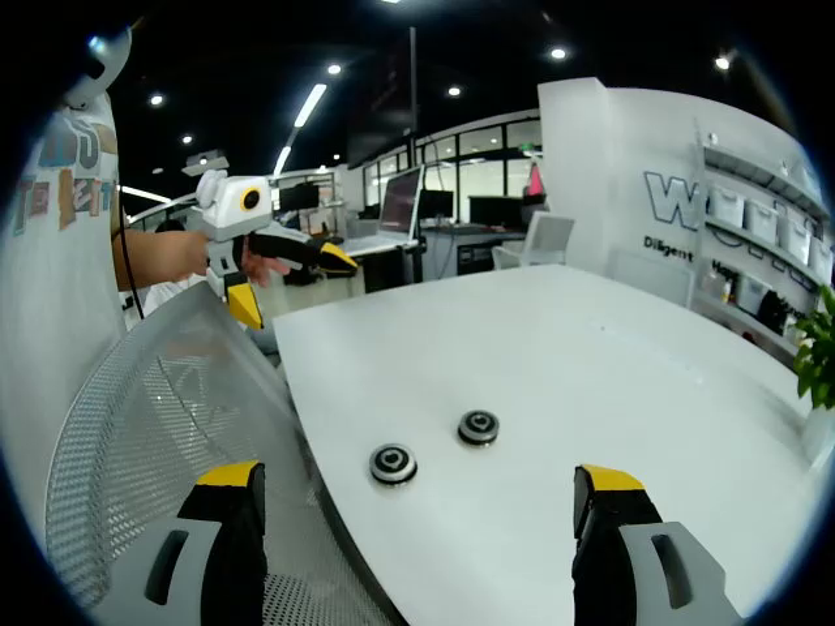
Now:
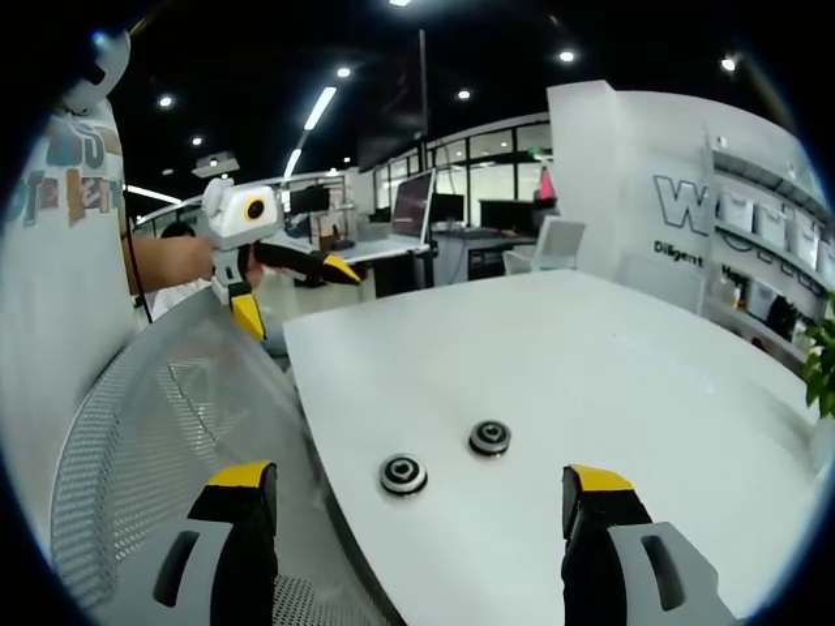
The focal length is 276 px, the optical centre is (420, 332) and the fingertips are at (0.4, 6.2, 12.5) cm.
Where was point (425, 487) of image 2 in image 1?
[414, 476]
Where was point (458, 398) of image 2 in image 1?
[447, 389]
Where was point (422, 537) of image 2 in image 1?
[413, 526]
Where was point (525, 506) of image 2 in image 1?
[515, 494]
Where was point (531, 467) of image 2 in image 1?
[521, 457]
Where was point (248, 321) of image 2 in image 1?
[245, 311]
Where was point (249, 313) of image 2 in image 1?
[246, 303]
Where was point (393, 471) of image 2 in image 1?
[383, 460]
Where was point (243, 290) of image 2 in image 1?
[239, 279]
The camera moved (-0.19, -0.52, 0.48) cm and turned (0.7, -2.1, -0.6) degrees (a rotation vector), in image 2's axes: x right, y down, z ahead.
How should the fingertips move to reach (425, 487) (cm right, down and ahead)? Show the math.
Match in image 1: (414, 476)
Lens distortion: too large to triangulate
Depth ≈ 22.7 cm
Right of the camera ≈ 0.4 cm
Down from the camera ≈ 14.3 cm
From the fingertips = (right, down, depth) - fingertips = (0.4, 14.3, 22.7) - (0.4, 6.2, 12.5) = (0.0, 8.1, 10.2) cm
Between the fingers? no
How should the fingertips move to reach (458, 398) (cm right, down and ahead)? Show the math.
Match in image 1: (447, 389)
Lens distortion: small
With the camera's turn undone = (447, 389) rotated by (-0.7, 2.1, 0.6) degrees = (457, 393)
Disparity in y = 393 - 398 = -5 px, too small to triangulate
Depth ≈ 34.7 cm
Right of the camera ≈ 4.9 cm
Down from the camera ≈ 8.5 cm
From the fingertips = (right, down, depth) - fingertips = (4.9, 8.5, 34.7) - (0.4, 6.2, 12.5) = (4.5, 2.3, 22.2) cm
Between the fingers? no
